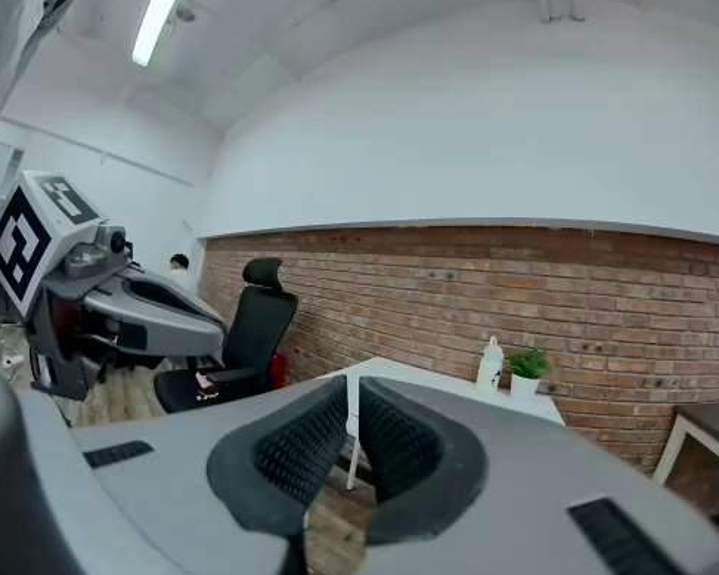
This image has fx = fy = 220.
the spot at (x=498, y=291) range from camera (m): 0.91
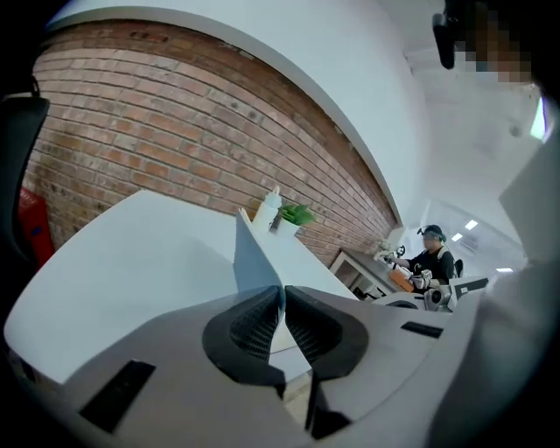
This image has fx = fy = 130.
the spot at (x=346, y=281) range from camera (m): 1.77
